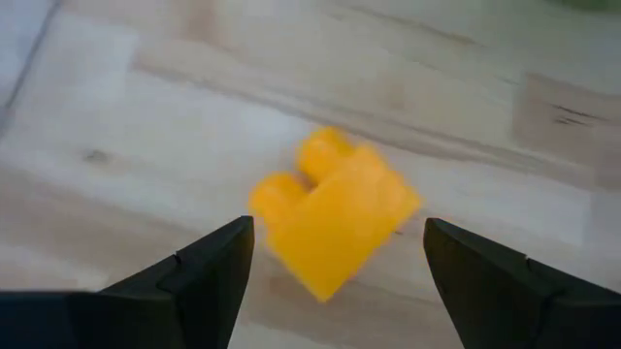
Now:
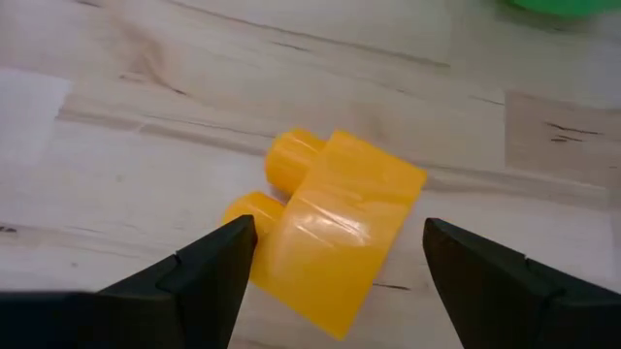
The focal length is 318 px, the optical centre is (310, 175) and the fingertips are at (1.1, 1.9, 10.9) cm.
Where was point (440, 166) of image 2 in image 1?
[447, 136]
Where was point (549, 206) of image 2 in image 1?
[540, 180]
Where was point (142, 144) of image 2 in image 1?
[197, 97]
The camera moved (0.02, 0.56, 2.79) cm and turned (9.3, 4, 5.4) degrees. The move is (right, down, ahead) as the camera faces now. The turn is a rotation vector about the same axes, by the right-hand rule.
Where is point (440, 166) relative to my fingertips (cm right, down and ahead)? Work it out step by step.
In image 1: (447, 136)
Lens distortion: small
Corrected for the turn = (447, 136) rotated by (-9.3, -4, -5.4) degrees = (419, 177)
Shift in x = 419 - 440 = -21 px
Pixels from centre = 419 - 310 = 109 px
Depth = (focal length * move right - pixels from centre * move ahead) / shift = (318 * 0.02 - 109 * 2.79) / (-21) = (6.36 - 304.11) / (-21) = -297.75 / (-21) = 14.2 cm
Right of the camera = (x - centre x) * depth / focal length = (440 - 310) * 14.2 / 318 = 5.8 cm
Down from the camera = (y - centre y) * depth / focal length = (166 - 175) * 14.2 / 318 = -0.4 cm
From the fingertips = (right, down, depth) - fingertips = (5.8, -0.4, 14.2) - (1.1, 1.9, 10.9) = (4.7, -2.3, 3.3) cm
Would the fingertips close on that exact spot? no
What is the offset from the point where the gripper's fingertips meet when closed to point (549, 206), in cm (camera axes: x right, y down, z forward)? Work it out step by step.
In image 1: (540, 180)
Lens distortion: small
Corrected for the turn = (540, 180) rotated by (-9.3, -4, -5.4) degrees = (512, 211)
Shift in x = 512 - 549 = -37 px
Pixels from centre = 512 - 310 = 202 px
Depth = (focal length * move right - pixels from centre * move ahead) / shift = (318 * 0.02 - 202 * 2.79) / (-37) = (6.36 - 563.58) / (-37) = -557.22 / (-37) = 15.1 cm
Right of the camera ~ 11.5 cm
Down from the camera ~ 1.5 cm
From the fingertips = (right, down, depth) - fingertips = (11.5, 1.5, 15.1) - (1.1, 1.9, 10.9) = (10.4, -0.4, 4.2) cm
Would the fingertips close on that exact spot? no
